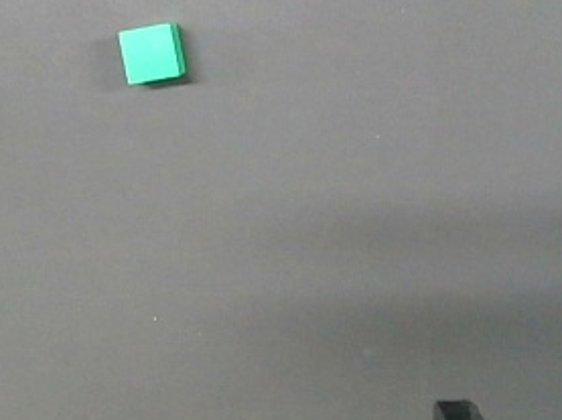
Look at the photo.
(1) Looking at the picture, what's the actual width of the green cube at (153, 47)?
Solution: around 4.2 cm
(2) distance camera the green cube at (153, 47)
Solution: around 52.8 cm
